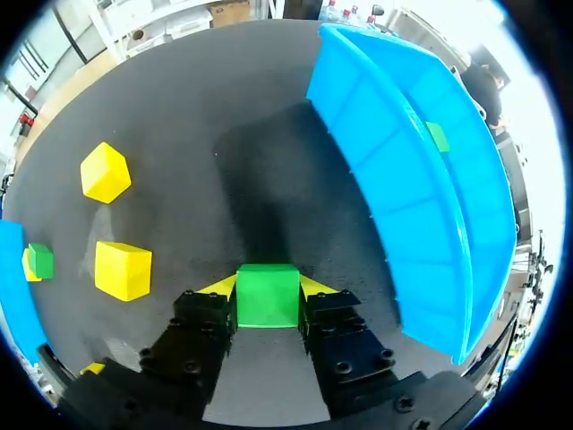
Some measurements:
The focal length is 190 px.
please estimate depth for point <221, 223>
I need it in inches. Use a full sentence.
The depth of point <221, 223> is 4.4 in.
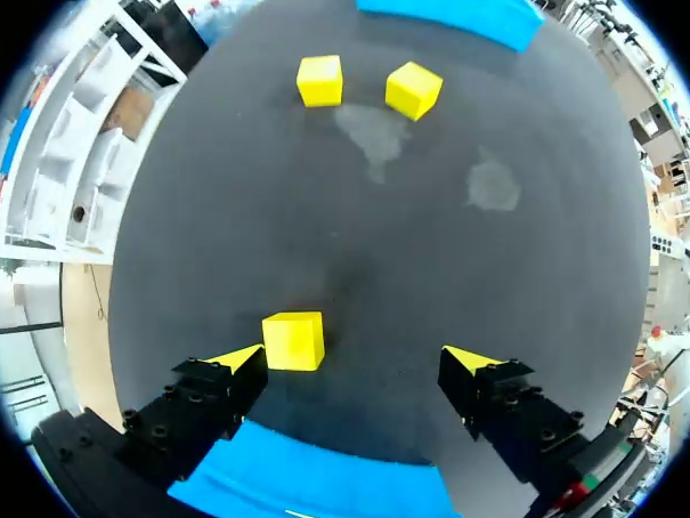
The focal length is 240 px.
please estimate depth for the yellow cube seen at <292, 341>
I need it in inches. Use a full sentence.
The depth of the yellow cube seen at <292, 341> is 5.0 in.
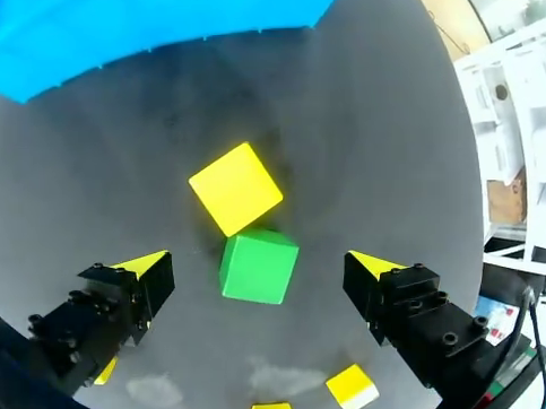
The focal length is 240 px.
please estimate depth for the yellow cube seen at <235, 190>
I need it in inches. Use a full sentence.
The depth of the yellow cube seen at <235, 190> is 3.8 in.
